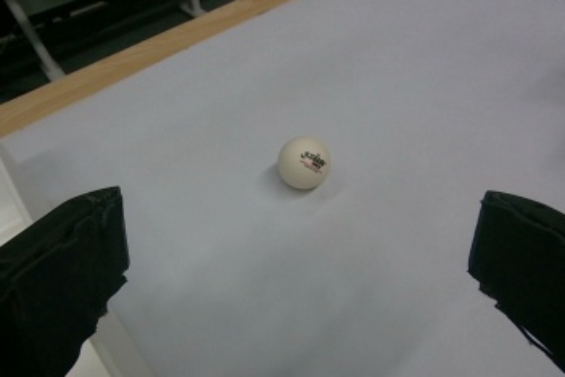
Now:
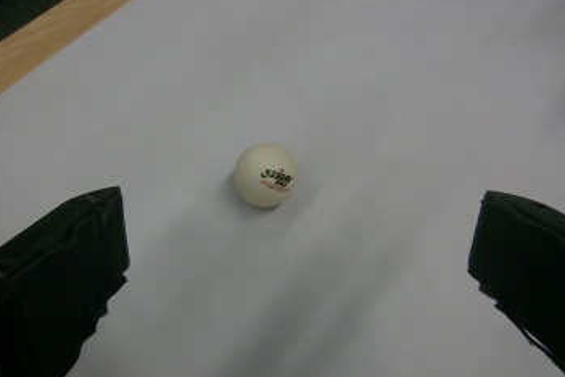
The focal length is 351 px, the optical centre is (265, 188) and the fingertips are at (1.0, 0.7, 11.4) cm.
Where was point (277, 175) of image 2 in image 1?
[313, 157]
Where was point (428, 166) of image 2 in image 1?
[441, 176]
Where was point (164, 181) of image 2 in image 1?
[216, 167]
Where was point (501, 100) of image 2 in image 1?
[508, 139]
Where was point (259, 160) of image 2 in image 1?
[300, 145]
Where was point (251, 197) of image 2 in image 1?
[291, 178]
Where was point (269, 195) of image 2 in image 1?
[306, 176]
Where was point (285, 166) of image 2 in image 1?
[321, 152]
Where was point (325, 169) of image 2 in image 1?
[354, 169]
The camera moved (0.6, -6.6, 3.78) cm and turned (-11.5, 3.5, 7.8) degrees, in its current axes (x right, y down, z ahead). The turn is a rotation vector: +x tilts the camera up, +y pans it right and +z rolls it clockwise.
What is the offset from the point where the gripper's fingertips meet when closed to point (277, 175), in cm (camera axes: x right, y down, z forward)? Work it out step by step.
Same point in image 1: (313, 157)
Lens distortion: small
Corrected for the turn = (313, 157) rotated by (11.5, -3.5, -7.8) degrees = (283, 79)
Parallax in y = 79 - 175 = -96 px
Pixels from centre = 79 - 188 = -109 px
Depth = (focal length * move down - pixels from centre * move ahead) / parallax = (351 * (-6.6) - (-109) * 3.78) / (-96) = (-2316.6 - (-412.02)) / (-96) = -1904.58 / (-96) = 19.8 cm
Right of the camera = (x - centre x) * depth / focal length = (277 - 265) * 19.8 / 351 = 0.7 cm
Down from the camera = (y - centre y) * depth / focal length = (175 - 188) * 19.8 / 351 = -0.7 cm
From the fingertips = (right, down, depth) - fingertips = (0.7, -0.7, 19.8) - (1.0, 0.7, 11.4) = (-0.3, -1.4, 8.4) cm
If I closed now, would that point be between the fingertips? no
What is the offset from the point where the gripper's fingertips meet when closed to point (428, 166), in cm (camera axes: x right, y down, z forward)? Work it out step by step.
Same point in image 1: (441, 176)
Lens distortion: small
Corrected for the turn = (441, 176) rotated by (11.5, -3.5, -7.8) degrees = (412, 83)
Parallax in y = 83 - 166 = -83 px
Pixels from centre = 83 - 188 = -105 px
Depth = (focal length * move down - pixels from centre * move ahead) / parallax = (351 * (-6.6) - (-105) * 3.78) / (-83) = (-2316.6 - (-396.9)) / (-83) = -1919.7 / (-83) = 23.1 cm
Right of the camera = (x - centre x) * depth / focal length = (428 - 265) * 23.1 / 351 = 10.7 cm
Down from the camera = (y - centre y) * depth / focal length = (166 - 188) * 23.1 / 351 = -1.4 cm
From the fingertips = (right, down, depth) - fingertips = (10.7, -1.4, 23.1) - (1.0, 0.7, 11.4) = (9.7, -2.1, 11.7) cm
If I closed now, would that point be between the fingertips? no
